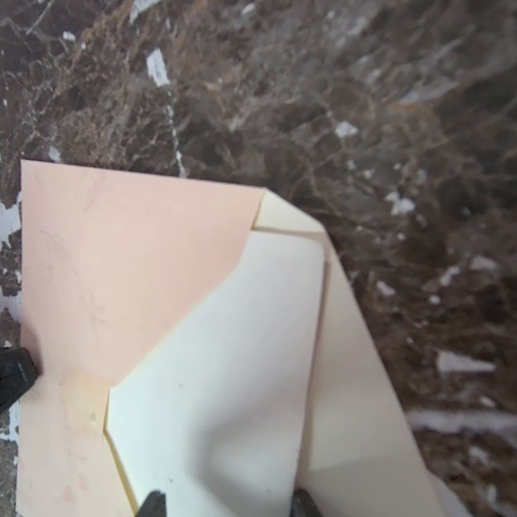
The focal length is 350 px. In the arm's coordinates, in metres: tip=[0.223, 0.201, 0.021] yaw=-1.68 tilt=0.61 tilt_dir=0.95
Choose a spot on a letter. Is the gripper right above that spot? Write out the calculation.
Letter: pixel (215, 381)
Going straight down, the gripper lands at: (239, 459)
Gap right in the image ≈ -0.009 m
Gap up in the image ≈ 0.021 m
Image right, in the arm's axes = (cos(yaw), sin(yaw)) = (cos(-1.68), sin(-1.68)) = (-0.109, -0.994)
Image up, in the arm's axes = (-sin(yaw), cos(yaw)) = (0.994, -0.109)
Move = gap right · image right + gap up · image up = -0.009 · (-0.109, -0.994) + 0.021 · (0.994, -0.109) = (0.022, 0.007) m
New position = tip + move = (0.223, 0.201) + (0.022, 0.007) = (0.245, 0.208) m
Distance to move = √(0.022² + 0.007²) = 0.023 m
Lined up (within 0.02 m)? 0.023 ≥ 0.02, so no
